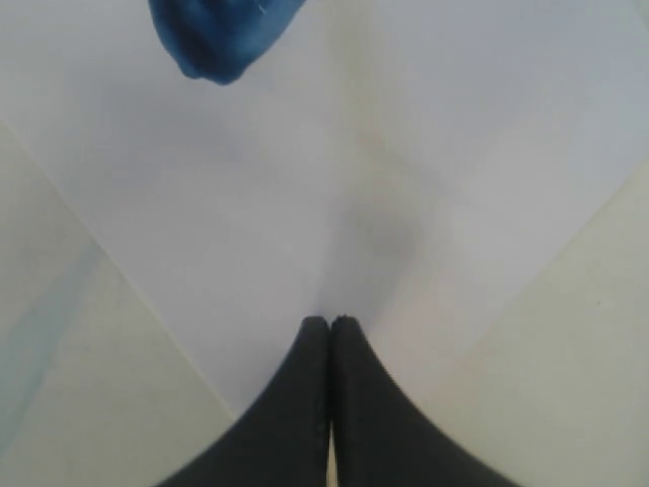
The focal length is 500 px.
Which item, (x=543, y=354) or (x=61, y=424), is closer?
(x=61, y=424)

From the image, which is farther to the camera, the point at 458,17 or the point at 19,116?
the point at 458,17

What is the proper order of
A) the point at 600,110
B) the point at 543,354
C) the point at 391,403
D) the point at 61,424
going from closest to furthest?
the point at 391,403, the point at 61,424, the point at 543,354, the point at 600,110

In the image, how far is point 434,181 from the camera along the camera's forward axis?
0.505 ft

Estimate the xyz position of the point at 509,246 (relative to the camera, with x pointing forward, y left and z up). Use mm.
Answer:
(162, -59, -1)

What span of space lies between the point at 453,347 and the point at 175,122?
10.0 centimetres

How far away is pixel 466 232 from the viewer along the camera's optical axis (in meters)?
0.16

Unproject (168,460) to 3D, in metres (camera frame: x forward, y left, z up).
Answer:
(0.118, 0.036, -0.049)

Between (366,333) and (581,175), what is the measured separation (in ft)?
0.33

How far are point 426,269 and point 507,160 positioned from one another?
4.9cm

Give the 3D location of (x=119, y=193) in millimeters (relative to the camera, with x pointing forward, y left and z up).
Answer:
(119, 49, 12)

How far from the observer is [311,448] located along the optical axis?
68 mm

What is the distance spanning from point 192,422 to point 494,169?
0.12 meters

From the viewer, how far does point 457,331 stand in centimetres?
15.1

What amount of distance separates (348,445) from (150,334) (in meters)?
0.07

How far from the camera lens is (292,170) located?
0.14m

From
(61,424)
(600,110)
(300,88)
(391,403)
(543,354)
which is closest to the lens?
(391,403)

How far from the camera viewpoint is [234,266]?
5.05 inches

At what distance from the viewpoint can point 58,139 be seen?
11.5cm

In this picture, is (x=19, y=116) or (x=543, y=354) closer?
(x=19, y=116)

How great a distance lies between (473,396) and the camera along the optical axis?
0.15 metres

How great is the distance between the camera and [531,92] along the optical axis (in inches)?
6.81

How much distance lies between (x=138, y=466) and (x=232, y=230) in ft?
0.19
